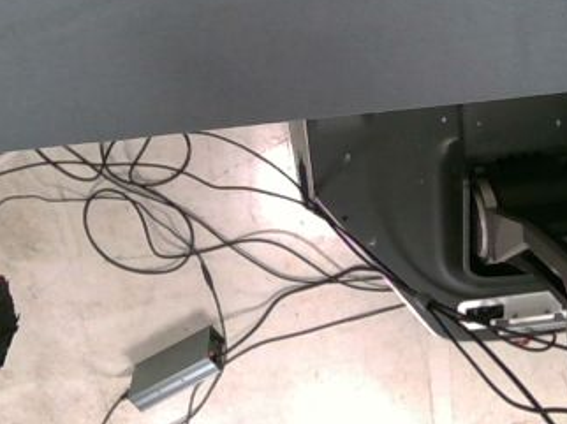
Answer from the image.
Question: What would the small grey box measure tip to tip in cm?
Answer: 22 centimetres

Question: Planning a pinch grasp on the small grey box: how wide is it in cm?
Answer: 9 centimetres

